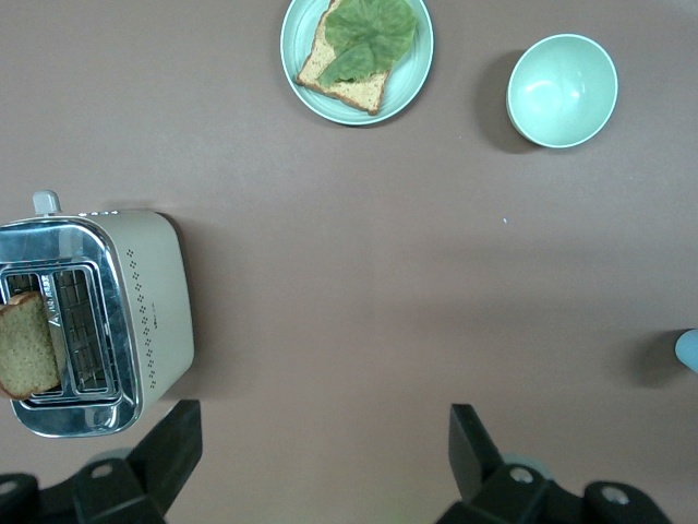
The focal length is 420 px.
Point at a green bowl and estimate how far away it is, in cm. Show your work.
Position in the image: (563, 82)
Edge pixels: (511, 74), (613, 107)
Size in pixels = √((613 - 511)² + (107 - 74)²) = 107 px
Physical size ≈ 13.3 cm
Distance from the camera = focal length · physical size / size in pixels = 420 · 13.3 / 107 = 52.2 cm
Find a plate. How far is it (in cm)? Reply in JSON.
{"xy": [406, 81], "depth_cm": 56.1}
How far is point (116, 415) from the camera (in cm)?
47.7
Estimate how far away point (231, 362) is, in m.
0.644
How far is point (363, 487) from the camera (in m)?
0.673
